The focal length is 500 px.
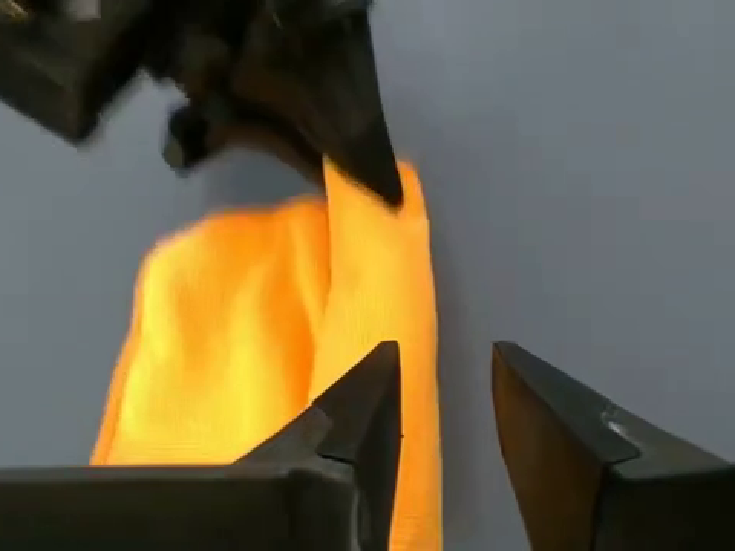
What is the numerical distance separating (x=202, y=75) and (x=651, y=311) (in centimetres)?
20.6

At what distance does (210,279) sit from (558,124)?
19.7cm

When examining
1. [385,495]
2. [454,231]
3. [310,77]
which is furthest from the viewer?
[454,231]

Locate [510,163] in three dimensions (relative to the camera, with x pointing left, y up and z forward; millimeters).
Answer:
(-76, 60, 260)

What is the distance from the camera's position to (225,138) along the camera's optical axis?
218 millimetres

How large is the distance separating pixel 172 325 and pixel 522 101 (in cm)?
21.9

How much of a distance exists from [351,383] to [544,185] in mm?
200

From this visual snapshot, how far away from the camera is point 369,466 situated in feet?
0.220

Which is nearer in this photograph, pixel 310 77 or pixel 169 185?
pixel 310 77

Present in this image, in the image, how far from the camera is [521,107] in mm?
276

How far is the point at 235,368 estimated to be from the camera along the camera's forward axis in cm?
20.8

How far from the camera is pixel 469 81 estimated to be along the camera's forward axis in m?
0.293

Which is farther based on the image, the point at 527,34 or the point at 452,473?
the point at 527,34

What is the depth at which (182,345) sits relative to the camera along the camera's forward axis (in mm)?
215

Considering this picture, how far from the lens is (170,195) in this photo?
0.975 ft

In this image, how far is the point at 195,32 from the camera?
17.6 centimetres

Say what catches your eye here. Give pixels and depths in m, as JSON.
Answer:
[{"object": "towel", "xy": [258, 337], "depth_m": 0.212}]

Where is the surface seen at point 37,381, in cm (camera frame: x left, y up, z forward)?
(16.5, -5.3, 25.6)
